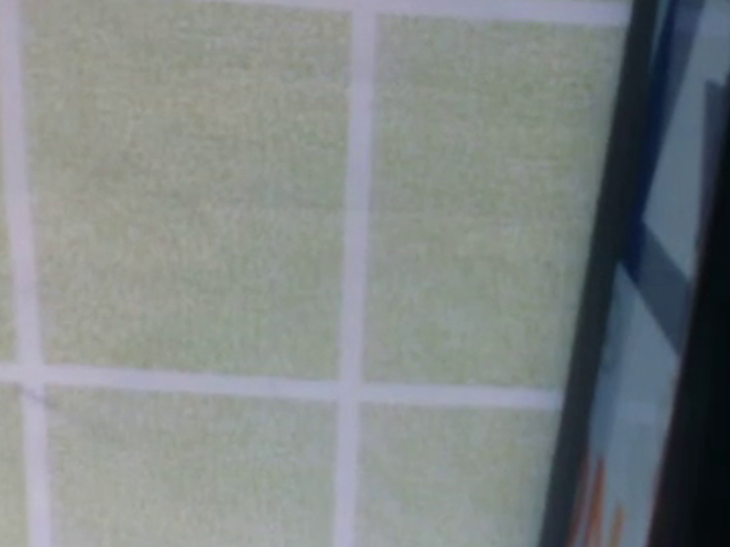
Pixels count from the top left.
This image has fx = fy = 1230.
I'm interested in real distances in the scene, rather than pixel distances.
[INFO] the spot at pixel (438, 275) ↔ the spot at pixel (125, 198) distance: 3.8 centimetres
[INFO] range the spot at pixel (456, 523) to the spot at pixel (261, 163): 5.4 centimetres
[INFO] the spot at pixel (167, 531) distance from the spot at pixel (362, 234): 4.9 centimetres
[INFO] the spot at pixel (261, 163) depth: 14.8 centimetres
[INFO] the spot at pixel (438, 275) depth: 15.2 centimetres
